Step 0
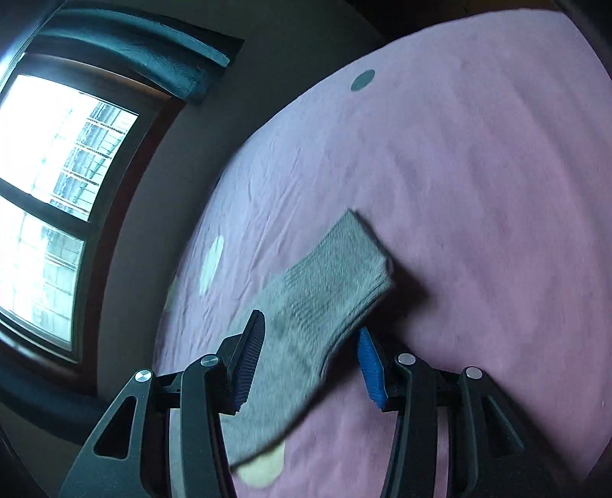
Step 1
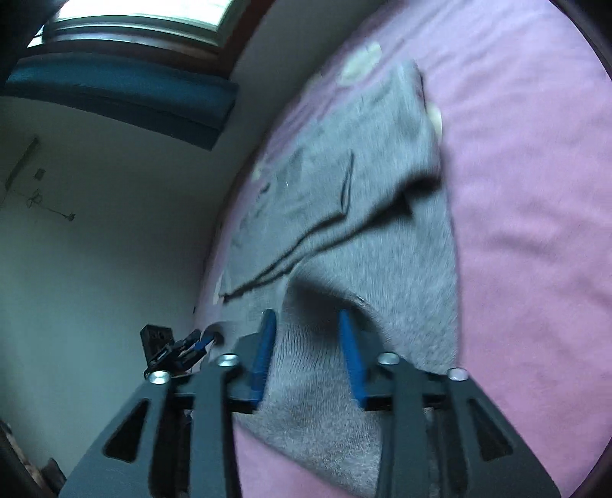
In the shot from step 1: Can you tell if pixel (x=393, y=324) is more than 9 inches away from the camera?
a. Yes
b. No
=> b
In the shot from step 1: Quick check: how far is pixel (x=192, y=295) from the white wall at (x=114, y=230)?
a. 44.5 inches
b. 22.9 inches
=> b
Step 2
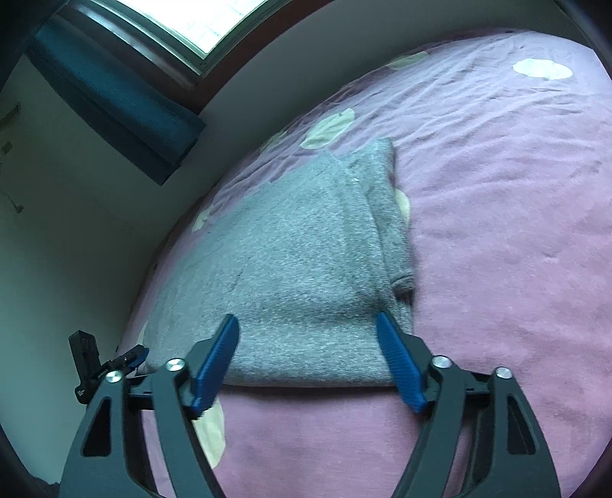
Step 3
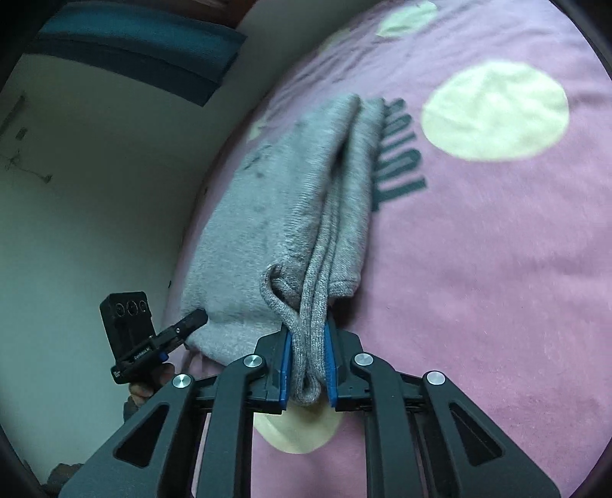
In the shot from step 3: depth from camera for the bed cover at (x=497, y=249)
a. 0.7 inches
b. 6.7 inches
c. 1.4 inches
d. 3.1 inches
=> d
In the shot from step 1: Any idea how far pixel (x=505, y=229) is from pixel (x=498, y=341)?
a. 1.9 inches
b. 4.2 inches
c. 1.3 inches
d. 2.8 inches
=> a
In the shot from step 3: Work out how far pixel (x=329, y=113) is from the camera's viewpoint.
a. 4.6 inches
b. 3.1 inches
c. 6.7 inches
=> c
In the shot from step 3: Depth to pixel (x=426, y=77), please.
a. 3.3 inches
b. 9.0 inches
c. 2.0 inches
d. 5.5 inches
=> d
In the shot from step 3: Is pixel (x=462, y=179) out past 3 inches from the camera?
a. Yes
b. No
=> a
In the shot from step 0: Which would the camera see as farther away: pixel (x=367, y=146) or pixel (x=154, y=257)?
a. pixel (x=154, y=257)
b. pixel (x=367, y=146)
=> a
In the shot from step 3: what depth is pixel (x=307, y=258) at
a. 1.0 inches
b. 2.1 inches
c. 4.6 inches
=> c
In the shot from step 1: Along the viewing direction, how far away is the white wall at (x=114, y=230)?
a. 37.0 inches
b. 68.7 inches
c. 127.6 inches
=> a
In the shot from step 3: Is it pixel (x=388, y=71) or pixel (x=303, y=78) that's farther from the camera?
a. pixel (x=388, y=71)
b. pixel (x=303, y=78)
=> b
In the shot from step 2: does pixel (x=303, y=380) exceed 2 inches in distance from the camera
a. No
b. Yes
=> b
